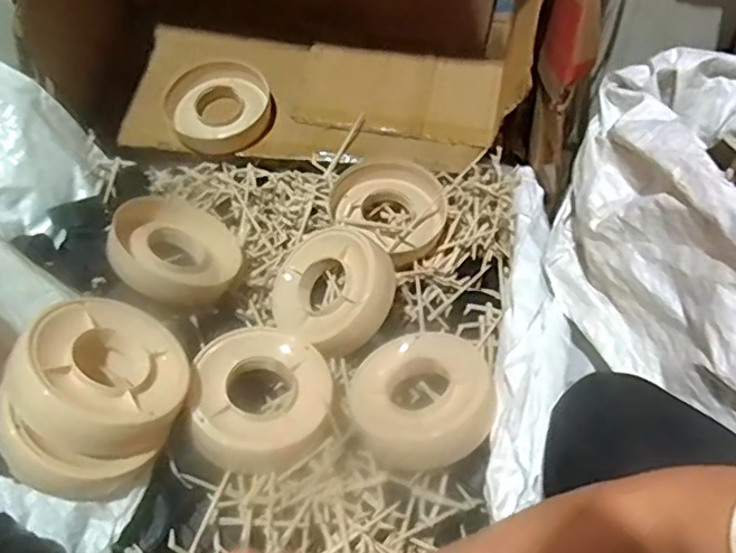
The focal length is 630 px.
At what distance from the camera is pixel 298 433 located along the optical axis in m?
0.645

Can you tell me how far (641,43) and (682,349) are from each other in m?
0.375

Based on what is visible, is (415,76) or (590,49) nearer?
(590,49)

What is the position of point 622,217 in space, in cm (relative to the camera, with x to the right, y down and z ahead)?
(25.4, -5.9, 63.4)

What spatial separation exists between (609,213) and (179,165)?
63.9 centimetres

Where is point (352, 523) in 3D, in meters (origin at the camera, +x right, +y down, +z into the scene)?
(-0.015, 0.247, 0.636)

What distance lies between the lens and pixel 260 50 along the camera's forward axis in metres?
0.991

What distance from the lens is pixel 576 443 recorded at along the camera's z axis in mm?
510

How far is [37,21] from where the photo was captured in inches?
32.10

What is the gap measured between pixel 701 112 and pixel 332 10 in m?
0.742

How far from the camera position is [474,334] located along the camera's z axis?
794mm

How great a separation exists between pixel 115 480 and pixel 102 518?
0.132 ft

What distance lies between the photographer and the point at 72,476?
0.567 meters

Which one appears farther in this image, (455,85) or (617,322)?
(455,85)

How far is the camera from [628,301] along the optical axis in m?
0.666

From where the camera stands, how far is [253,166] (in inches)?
37.27

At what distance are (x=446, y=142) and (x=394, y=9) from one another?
353mm

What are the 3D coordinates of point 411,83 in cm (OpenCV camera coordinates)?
(6.6, -29.5, 96.9)

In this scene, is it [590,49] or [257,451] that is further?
[590,49]

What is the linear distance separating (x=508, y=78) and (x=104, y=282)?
1.999ft

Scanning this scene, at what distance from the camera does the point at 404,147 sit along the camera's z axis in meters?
0.942

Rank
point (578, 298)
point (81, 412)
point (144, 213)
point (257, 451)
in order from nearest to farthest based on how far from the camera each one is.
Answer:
point (81, 412), point (257, 451), point (578, 298), point (144, 213)

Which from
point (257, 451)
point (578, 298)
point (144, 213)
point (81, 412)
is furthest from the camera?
point (144, 213)
